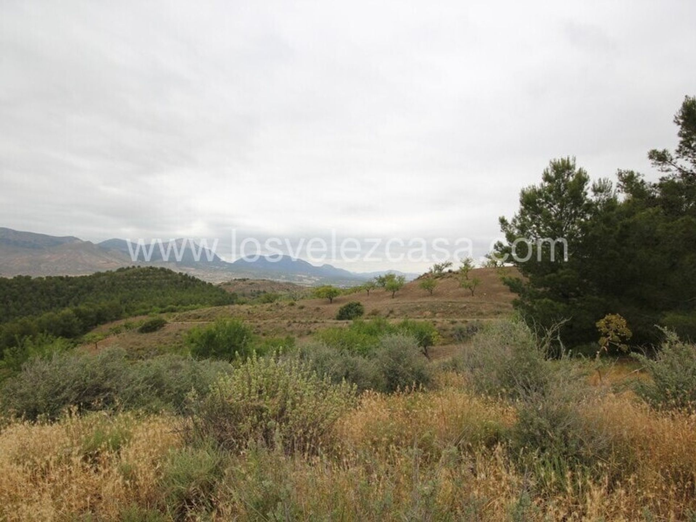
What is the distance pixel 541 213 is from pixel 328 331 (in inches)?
570

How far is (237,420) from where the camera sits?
175 inches

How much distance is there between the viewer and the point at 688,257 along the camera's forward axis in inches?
527

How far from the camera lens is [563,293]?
16.8 metres

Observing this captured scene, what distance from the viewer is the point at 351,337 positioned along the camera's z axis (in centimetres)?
2122

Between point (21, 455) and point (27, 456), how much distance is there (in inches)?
3.7

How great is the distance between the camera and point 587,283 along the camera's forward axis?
1638 cm

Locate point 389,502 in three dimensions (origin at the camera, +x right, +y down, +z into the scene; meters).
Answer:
(0.26, 1.48, 2.22)

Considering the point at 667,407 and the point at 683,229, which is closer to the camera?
the point at 667,407

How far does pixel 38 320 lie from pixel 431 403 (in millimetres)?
81466

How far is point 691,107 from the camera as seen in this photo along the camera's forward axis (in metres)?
15.0

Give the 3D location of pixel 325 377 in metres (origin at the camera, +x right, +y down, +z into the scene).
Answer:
(-0.35, 1.79, 5.54)

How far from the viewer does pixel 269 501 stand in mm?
2670

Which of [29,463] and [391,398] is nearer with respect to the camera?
[29,463]

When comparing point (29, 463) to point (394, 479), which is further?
point (29, 463)

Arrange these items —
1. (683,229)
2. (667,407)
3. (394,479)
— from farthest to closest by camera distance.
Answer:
(683,229)
(667,407)
(394,479)

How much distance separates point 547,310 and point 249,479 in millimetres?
15859

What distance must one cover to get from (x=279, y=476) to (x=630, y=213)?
19.1 meters

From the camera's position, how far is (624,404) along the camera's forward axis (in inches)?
203

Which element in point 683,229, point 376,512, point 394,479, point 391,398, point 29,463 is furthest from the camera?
point 683,229

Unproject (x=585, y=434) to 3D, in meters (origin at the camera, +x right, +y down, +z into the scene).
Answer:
(2.53, 1.84, 3.83)

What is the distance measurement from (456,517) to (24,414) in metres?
7.05

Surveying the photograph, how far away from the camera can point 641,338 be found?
51.6 feet
